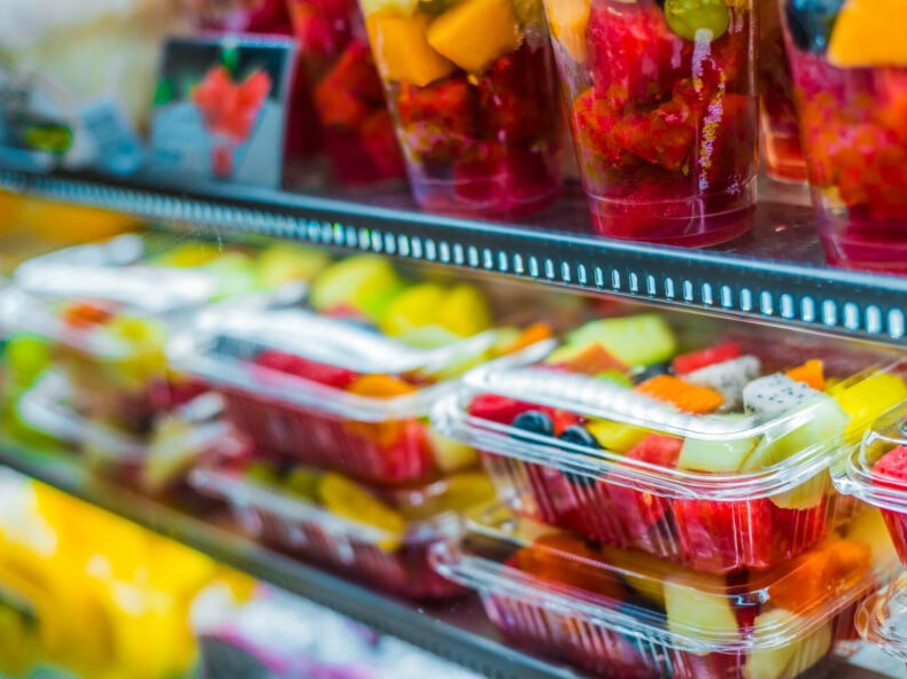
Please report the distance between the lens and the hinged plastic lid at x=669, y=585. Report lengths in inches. That's 25.3 in.
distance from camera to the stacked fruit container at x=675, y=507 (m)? Estimated at 0.624 m.
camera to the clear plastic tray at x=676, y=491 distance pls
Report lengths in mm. Maybe 615 mm.
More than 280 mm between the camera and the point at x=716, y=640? Yes
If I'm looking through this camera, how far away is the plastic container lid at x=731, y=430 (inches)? That's 24.2 in.
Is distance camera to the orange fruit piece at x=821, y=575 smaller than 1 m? Yes
